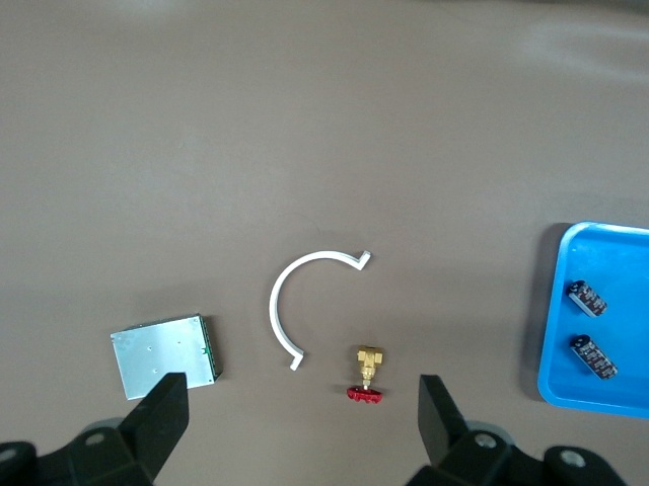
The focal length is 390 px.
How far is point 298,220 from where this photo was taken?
57.1cm

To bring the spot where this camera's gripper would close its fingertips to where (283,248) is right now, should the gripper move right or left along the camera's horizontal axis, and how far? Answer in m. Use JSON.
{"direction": "left", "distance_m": 0.054}

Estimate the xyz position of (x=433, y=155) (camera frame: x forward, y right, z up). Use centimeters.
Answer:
(56.2, 15.1, 13.2)

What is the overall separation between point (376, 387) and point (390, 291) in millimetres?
145

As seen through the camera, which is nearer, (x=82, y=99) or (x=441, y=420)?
(x=441, y=420)

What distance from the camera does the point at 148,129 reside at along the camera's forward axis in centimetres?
56.7

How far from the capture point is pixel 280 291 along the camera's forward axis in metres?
0.576

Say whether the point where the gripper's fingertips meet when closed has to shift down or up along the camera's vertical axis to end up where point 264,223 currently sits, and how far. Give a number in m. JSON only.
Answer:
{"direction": "up", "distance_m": 0.097}

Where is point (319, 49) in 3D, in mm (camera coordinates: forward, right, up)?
(557, -11, 283)

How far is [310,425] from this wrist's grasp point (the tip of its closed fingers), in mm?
468

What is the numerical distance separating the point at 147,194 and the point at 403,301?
0.404 meters

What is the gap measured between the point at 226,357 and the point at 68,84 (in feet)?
1.512

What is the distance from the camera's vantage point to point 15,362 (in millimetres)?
587

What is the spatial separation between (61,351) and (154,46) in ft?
1.553

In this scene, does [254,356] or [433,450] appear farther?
[254,356]

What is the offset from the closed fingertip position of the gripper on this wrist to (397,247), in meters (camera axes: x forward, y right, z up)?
(0.405, 0.110, 0.062)

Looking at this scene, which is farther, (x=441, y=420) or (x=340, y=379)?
(x=340, y=379)

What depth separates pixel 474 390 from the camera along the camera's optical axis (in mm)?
577

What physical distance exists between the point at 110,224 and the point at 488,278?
560mm

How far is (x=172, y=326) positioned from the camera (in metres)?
0.544

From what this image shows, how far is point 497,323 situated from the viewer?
1.876 feet

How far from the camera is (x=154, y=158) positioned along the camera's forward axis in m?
0.569

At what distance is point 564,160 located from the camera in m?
0.558

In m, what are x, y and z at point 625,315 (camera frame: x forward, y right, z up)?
(0.565, 0.432, -0.099)

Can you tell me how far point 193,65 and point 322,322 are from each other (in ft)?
1.367
